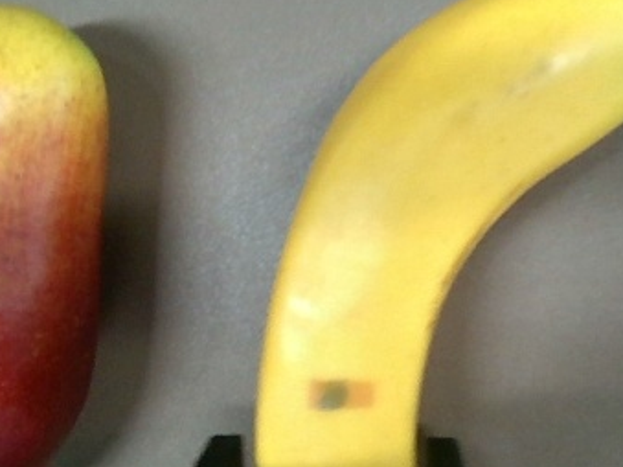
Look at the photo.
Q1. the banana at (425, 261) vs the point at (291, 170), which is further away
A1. The point at (291, 170).

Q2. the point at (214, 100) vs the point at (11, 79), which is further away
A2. The point at (214, 100).

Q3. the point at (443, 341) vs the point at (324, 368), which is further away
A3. The point at (443, 341).

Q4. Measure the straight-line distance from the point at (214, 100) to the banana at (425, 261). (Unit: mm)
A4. 73mm.

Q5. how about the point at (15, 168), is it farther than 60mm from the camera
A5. Yep.

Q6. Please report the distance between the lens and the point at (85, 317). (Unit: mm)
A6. 160mm.

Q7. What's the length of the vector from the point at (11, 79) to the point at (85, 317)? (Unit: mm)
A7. 52mm.

